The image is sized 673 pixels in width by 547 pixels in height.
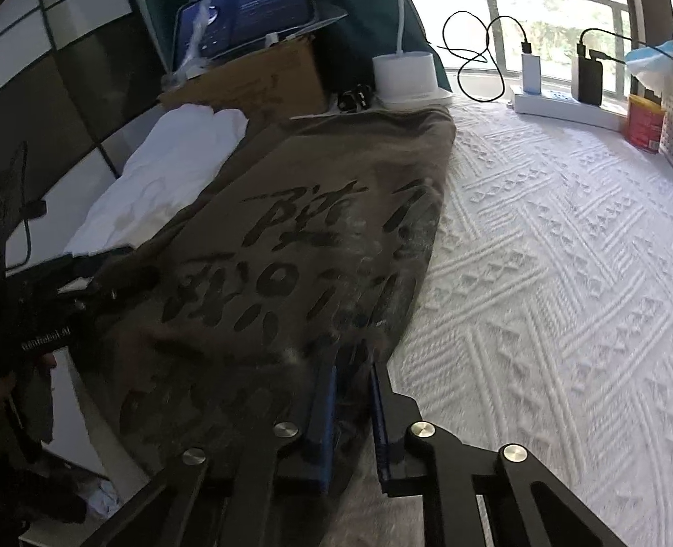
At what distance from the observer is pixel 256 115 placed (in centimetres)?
30.8

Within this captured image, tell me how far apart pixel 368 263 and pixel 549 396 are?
108 mm

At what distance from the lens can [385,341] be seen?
4.94 inches

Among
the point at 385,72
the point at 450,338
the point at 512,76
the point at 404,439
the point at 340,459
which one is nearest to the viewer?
the point at 404,439

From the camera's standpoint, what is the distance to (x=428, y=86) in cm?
36.7

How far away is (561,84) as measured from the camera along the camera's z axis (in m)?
1.129

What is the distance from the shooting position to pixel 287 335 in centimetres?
13.4

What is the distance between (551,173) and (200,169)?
35.4 cm

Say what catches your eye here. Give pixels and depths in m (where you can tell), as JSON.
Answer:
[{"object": "white bedspread", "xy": [575, 291], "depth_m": 0.121}, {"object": "power strip", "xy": [565, 110], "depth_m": 0.260}, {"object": "red can", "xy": [643, 122]}]

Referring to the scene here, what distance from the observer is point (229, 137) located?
33.7 centimetres

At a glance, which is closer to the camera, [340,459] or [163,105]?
[340,459]

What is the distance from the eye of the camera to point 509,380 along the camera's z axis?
105 millimetres

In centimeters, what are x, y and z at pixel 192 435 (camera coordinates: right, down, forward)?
(-6.6, 7.1, 11.0)

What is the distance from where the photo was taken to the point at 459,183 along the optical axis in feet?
0.680

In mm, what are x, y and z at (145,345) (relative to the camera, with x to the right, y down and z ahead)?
(-110, 39, 144)

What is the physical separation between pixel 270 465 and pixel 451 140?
24.5 centimetres

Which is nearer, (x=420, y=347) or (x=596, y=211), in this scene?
(x=420, y=347)

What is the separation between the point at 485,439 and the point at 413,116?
26.7 cm
